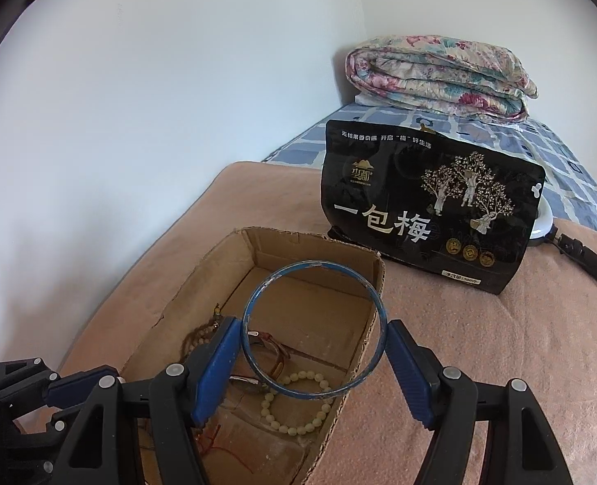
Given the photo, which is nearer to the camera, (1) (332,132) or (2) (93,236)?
(1) (332,132)

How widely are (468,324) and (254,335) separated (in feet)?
0.703

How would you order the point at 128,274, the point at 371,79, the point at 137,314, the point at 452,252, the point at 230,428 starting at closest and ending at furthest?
the point at 230,428, the point at 452,252, the point at 137,314, the point at 128,274, the point at 371,79

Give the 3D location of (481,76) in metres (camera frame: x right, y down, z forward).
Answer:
(0.623, -0.594, 0.560)

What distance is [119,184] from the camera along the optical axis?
1.077ft

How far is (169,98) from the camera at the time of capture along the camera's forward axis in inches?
14.03

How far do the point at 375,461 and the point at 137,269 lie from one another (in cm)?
41.6

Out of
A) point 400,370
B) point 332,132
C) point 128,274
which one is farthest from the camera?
point 128,274

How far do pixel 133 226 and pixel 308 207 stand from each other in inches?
11.92

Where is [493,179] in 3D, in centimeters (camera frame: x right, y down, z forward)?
(17.7, -6.1, 17.4)

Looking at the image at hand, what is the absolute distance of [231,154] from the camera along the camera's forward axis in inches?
20.85

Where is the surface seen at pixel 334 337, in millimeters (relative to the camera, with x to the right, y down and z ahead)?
(34, 89, 223)

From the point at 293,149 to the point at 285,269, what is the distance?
1.802ft

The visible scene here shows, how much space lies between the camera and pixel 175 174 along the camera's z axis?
1.382 feet

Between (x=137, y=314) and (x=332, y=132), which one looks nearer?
(x=332, y=132)

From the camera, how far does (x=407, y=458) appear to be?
12.9 centimetres

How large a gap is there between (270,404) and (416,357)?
0.521 feet

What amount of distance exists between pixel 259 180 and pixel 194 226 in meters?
0.149

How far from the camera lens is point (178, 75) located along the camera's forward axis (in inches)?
13.79

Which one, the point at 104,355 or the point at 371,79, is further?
the point at 371,79

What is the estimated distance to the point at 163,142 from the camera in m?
0.380

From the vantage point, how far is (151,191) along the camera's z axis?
387 mm

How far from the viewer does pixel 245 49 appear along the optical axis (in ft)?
1.489
